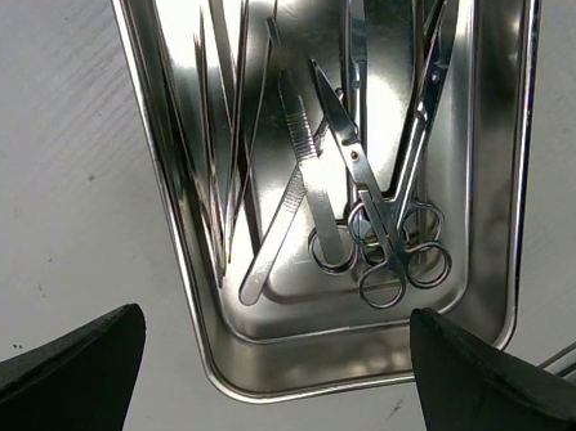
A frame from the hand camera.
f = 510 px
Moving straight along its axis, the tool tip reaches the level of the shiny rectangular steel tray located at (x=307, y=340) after 0.067 m.
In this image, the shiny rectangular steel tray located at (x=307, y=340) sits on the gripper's right.
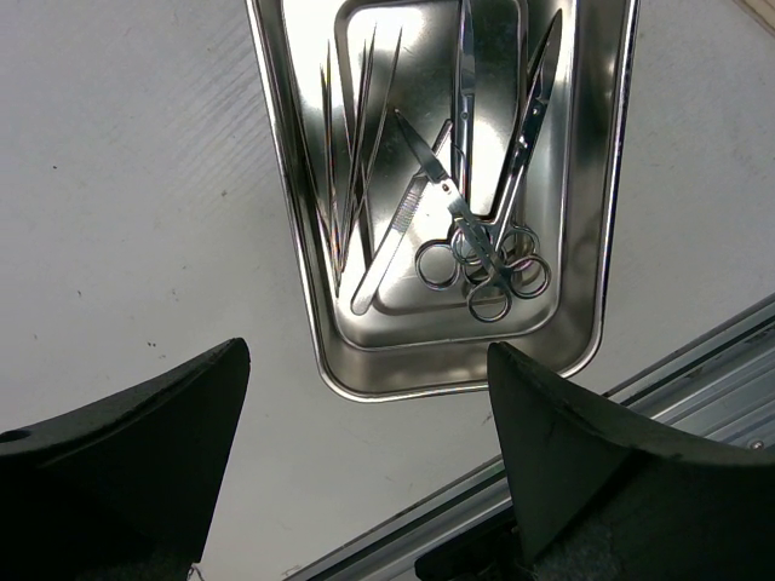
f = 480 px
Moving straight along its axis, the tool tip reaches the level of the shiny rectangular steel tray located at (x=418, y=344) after 0.089 m.
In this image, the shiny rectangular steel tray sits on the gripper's right.
